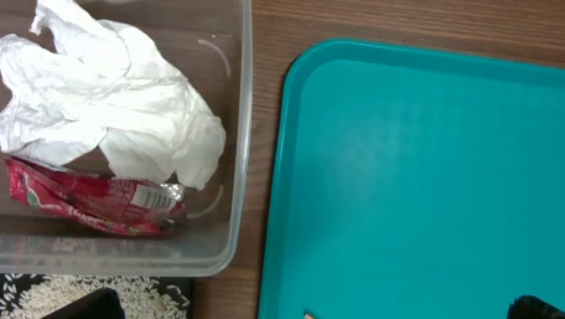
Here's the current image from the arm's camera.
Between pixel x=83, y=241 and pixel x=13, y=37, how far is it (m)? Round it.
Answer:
They're about 0.16 metres apart.
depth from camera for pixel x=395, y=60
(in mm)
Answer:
Estimated at 334 millimetres.
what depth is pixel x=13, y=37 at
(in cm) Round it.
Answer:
Roughly 32 centimetres from the viewpoint.
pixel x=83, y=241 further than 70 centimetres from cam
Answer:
No.
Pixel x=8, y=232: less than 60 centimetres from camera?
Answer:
Yes.
